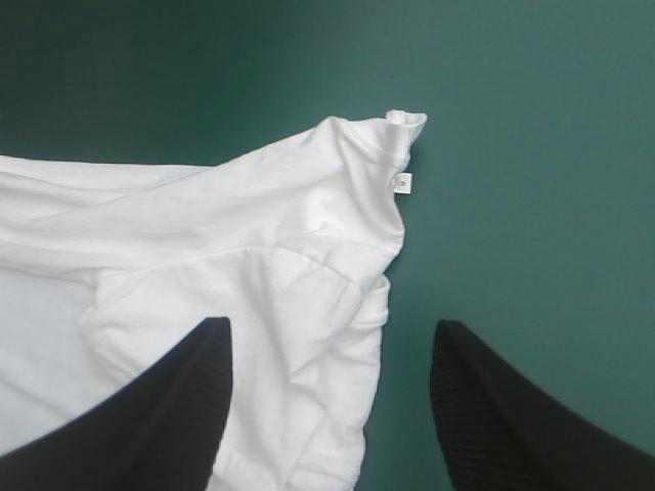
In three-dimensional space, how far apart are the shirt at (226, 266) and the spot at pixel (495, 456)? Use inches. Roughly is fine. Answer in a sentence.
Measured in 3D, the distance from the shirt at (226, 266) to the spot at pixel (495, 456) is 12 in.
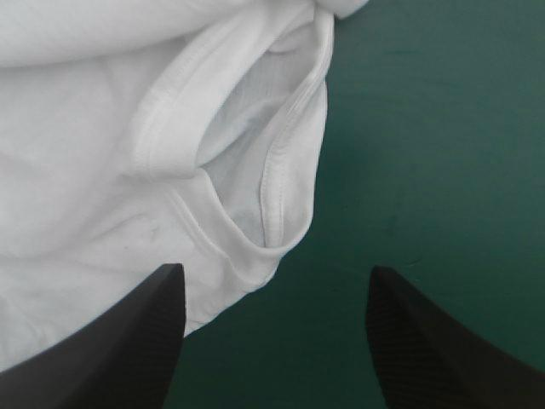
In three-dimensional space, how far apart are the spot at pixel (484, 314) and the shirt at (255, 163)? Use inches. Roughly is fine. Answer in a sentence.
Measured in 3D, the distance from the spot at pixel (484, 314) to the shirt at (255, 163) is 6 in.
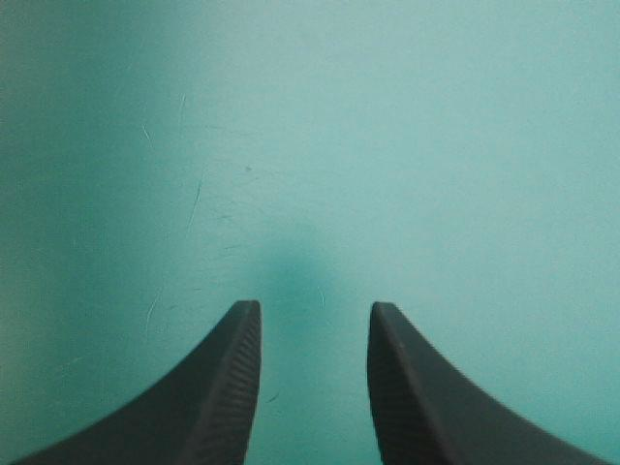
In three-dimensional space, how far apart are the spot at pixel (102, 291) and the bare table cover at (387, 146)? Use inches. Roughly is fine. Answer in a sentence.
Measured in 3D, the distance from the spot at pixel (102, 291) to the bare table cover at (387, 146) is 9 in.
